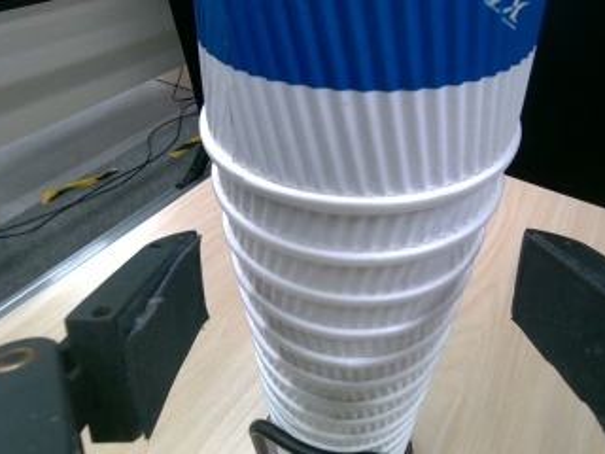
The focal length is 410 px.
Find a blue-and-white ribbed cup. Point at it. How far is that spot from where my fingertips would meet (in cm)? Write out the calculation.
Where the fingertips would meet: at (355, 254), depth ≈ 11.4 cm
Blue-and-white ribbed cup: at (365, 89), depth ≈ 5.4 cm
Ahead = object depth − fingertip depth = 5.4 − 11.4 = -6.0 cm
Right of the fingertips ≈ -0.4 cm
Down from the fingertips ≈ -2.6 cm
Total distance = √(ahead² + right² + down²) = √((-6.0)² + (-0.4)² + (-2.6)²) = 6.6 cm
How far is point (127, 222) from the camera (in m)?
1.401
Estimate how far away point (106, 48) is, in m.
1.519
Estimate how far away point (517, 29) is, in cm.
6.6
